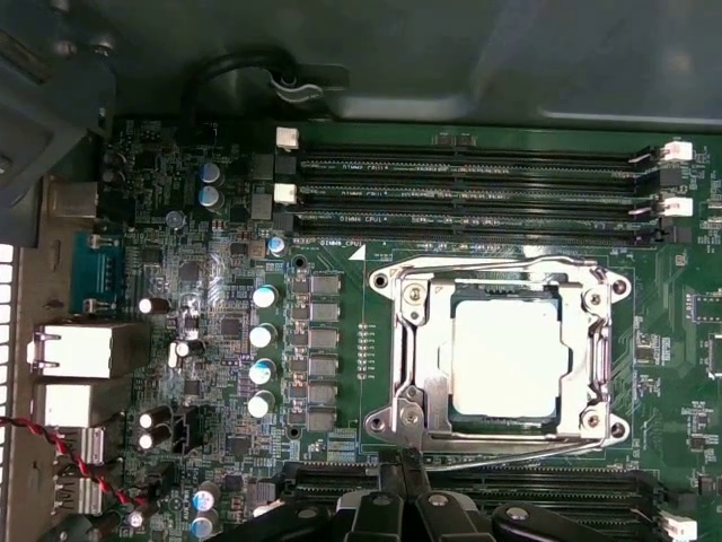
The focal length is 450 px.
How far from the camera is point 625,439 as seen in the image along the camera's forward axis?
174mm

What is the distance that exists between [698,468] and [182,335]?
0.690ft

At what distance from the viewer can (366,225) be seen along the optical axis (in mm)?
175

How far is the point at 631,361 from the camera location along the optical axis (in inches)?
6.90

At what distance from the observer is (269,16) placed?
117 mm

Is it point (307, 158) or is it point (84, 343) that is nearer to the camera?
point (84, 343)

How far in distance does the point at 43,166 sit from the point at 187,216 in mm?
57

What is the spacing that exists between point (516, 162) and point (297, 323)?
0.107 metres

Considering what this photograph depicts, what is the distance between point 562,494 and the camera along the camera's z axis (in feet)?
0.556

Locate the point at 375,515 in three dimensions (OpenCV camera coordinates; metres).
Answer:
(0.003, 0.052, 0.096)

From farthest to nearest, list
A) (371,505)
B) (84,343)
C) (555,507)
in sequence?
(555,507) > (84,343) > (371,505)

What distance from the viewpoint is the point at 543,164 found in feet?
0.575

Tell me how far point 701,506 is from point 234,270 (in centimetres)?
20.6

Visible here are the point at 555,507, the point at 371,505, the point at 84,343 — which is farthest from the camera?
the point at 555,507

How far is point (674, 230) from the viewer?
0.522 feet

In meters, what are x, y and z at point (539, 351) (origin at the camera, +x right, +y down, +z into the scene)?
(0.067, 0.028, 0.168)

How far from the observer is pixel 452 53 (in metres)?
0.133

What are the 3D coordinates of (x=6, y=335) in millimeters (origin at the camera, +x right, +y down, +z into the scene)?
(-110, 19, 137)

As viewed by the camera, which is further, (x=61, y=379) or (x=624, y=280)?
(x=624, y=280)

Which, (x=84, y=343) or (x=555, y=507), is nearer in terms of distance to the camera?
(x=84, y=343)

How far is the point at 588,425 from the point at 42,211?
20.9 centimetres

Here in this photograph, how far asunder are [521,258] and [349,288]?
0.069 m

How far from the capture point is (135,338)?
16.4 centimetres
